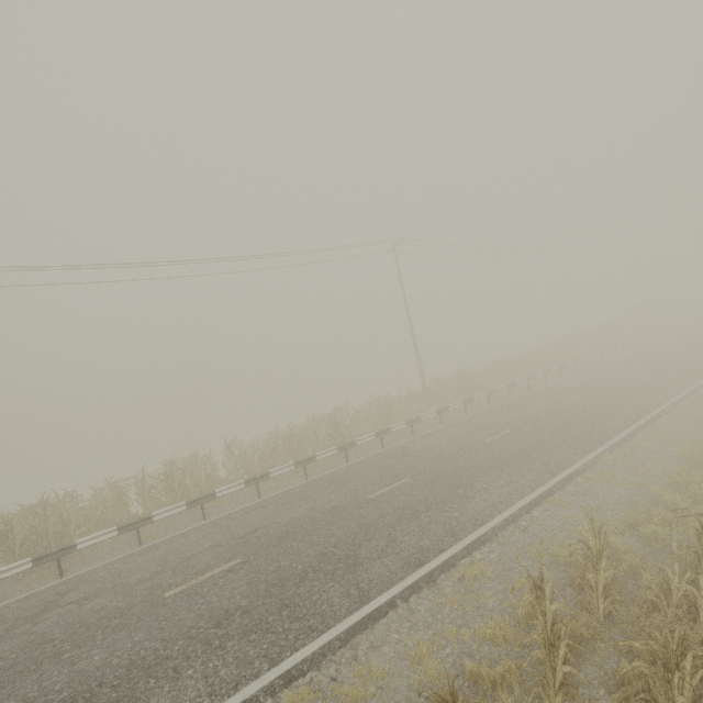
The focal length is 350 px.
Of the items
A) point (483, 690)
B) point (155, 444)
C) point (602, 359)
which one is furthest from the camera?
point (155, 444)

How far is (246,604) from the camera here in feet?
24.3

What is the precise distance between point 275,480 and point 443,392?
11.4 meters

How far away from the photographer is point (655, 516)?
7.69 m

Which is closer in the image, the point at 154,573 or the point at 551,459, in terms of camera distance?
the point at 154,573

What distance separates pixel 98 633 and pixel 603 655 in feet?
30.8

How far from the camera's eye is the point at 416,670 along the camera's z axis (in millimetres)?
5562

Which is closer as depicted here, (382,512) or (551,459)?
(382,512)

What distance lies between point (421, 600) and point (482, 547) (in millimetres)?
2090

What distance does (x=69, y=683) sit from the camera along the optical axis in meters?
6.21

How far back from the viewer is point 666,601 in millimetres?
6012

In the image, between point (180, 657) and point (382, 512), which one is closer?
point (180, 657)

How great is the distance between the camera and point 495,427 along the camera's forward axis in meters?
15.8

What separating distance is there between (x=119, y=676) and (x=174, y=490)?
8073 millimetres

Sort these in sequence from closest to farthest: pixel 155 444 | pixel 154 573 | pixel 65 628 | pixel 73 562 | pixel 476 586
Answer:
pixel 476 586 → pixel 65 628 → pixel 154 573 → pixel 73 562 → pixel 155 444

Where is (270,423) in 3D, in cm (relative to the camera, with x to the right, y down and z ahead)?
(-731, 652, 3184)

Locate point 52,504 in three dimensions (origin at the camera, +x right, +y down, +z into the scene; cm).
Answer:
(-1164, 596, 1366)

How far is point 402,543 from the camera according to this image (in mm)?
8609

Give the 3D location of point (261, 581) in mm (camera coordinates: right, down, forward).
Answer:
(-2049, 5268, 8047)

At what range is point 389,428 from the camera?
1655 centimetres

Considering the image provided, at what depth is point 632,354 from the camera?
27922 millimetres
